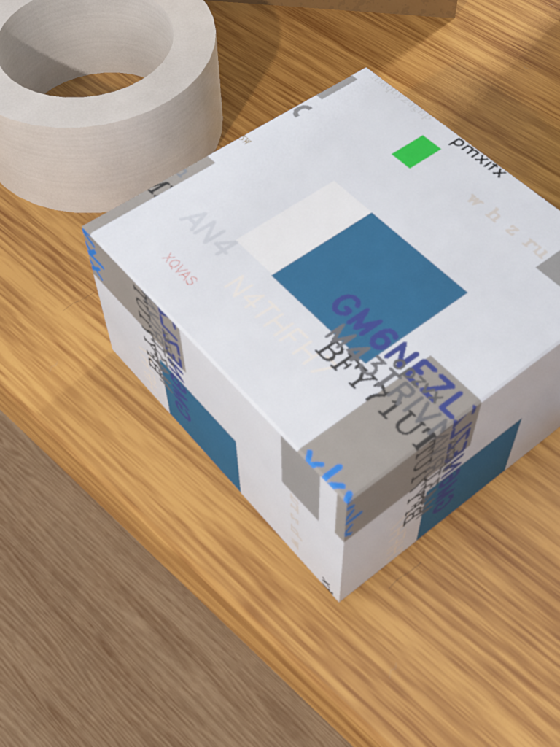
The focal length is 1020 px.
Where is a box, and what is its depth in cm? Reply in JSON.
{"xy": [343, 319], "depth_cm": 31.7}
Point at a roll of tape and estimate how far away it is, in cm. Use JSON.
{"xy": [109, 128], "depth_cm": 40.7}
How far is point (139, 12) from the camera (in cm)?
46.3
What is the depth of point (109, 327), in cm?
38.5
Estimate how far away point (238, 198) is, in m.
0.348
